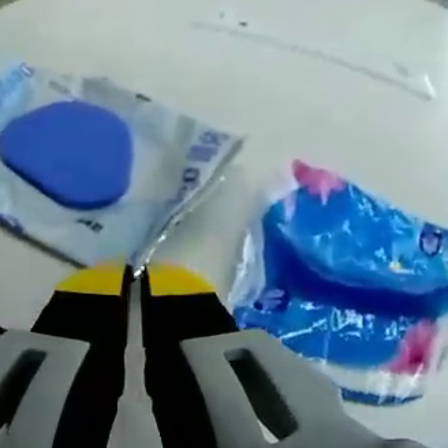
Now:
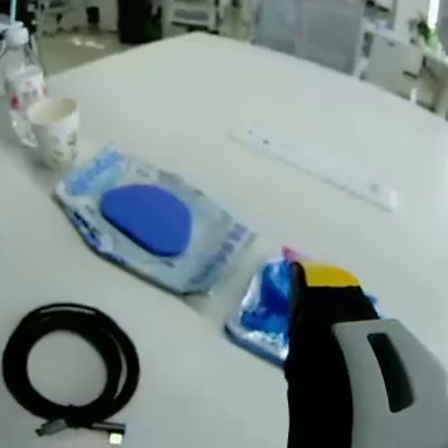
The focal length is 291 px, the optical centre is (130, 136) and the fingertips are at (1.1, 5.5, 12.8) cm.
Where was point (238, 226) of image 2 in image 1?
[208, 134]
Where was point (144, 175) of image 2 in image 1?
[62, 90]
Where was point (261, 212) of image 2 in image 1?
[249, 110]
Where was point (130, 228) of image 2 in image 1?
[34, 173]
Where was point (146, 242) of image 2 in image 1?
[58, 191]
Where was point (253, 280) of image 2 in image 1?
[247, 238]
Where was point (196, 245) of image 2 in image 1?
[140, 185]
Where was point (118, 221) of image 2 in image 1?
[17, 165]
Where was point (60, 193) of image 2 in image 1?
out of view
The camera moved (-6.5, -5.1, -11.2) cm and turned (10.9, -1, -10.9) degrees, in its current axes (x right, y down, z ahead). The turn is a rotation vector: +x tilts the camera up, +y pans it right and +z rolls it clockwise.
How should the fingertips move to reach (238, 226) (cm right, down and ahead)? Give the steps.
Match in image 1: (208, 134)
Lens distortion: too large to triangulate
Depth ~ 27.5 cm
Right of the camera ~ 11.1 cm
Down from the camera ~ 9.3 cm
From the fingertips = (right, down, depth) - fingertips = (11.1, 9.3, 27.5) - (1.1, 5.5, 12.8) = (10.0, 3.8, 14.7) cm
Would the fingertips close on that exact spot? no
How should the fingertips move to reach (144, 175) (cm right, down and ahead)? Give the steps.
Match in image 1: (62, 90)
Lens distortion: small
Corrected for the turn = (62, 90) rotated by (-10.9, 1, 10.9) degrees = (73, 134)
Parallax in x = 73 - 144 = -71 px
Pixels from centre = 73 - 130 = -57 px
Depth = (focal length * move right - pixels from centre * move ahead) / parallax = (291 * (-6.5) - (-57) * (-11.2)) / (-71) = (-1891.5 - 638.4) / (-71) = -2529.9 / (-71) = 35.6 cm
Right of the camera ~ 1.6 cm
Down from the camera ~ 4.9 cm
From the fingertips = (right, down, depth) - fingertips = (1.6, 4.9, 35.6) - (1.1, 5.5, 12.8) = (0.5, -0.6, 22.8) cm
Would the fingertips close on that exact spot? no
